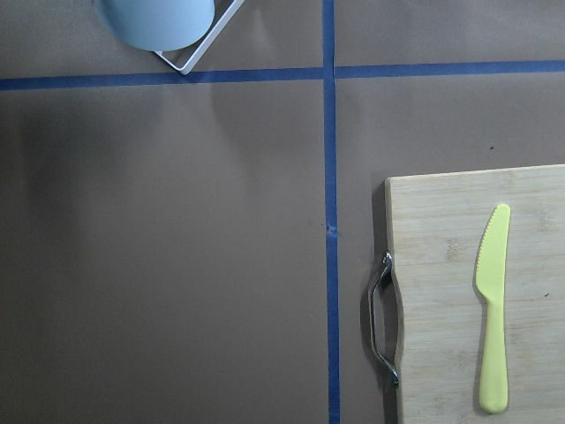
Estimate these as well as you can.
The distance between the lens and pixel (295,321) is 34.5 cm.
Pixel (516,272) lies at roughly 32.5 cm from the camera.
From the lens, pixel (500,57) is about 33.5 cm away.
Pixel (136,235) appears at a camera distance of 34.2 cm.
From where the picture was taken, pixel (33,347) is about 34.6 cm away.
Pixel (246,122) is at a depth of 33.9 cm.
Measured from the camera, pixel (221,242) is 34.2 cm away.
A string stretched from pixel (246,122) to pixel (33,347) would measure 26.2 cm.
